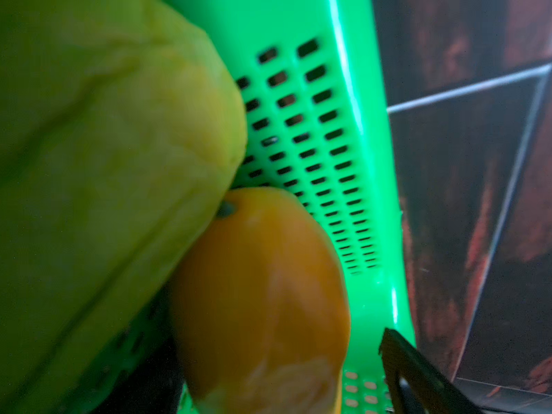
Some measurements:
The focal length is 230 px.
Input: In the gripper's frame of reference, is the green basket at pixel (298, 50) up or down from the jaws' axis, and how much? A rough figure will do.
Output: 4 in up
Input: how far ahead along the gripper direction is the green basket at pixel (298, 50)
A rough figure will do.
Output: roughly 1 in
